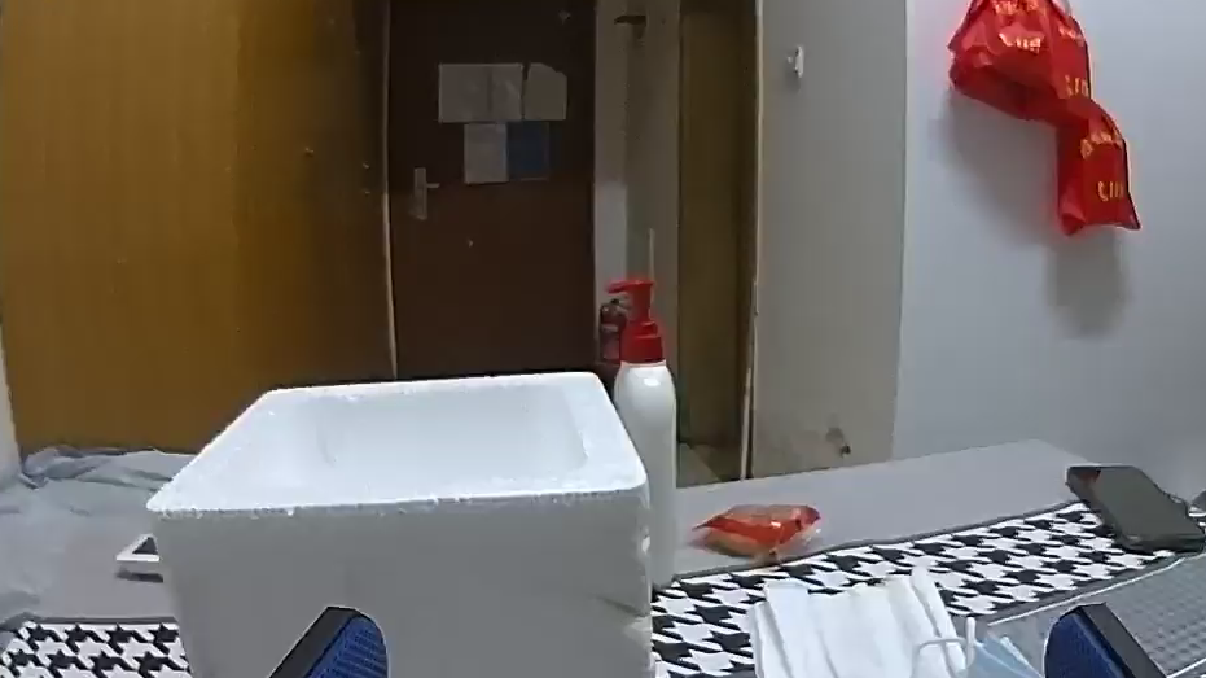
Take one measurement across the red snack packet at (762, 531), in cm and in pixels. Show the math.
Actual size ≈ 8.2 cm
Edges: (696, 531), (808, 531)
Size in pixels = 808 − 696 = 112 px
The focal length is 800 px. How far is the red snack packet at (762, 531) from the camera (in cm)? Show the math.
Depth = focal length × actual size / size in pixels = 800 × 8.2 / 112 = 58.6 cm
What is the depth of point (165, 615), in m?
0.423
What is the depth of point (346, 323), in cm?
244.8
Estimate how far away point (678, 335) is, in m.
3.088
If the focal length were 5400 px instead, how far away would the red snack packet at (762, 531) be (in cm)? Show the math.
Depth = focal length × actual size / size in pixels = 5400 × 8.2 / 112 = 395.4 cm
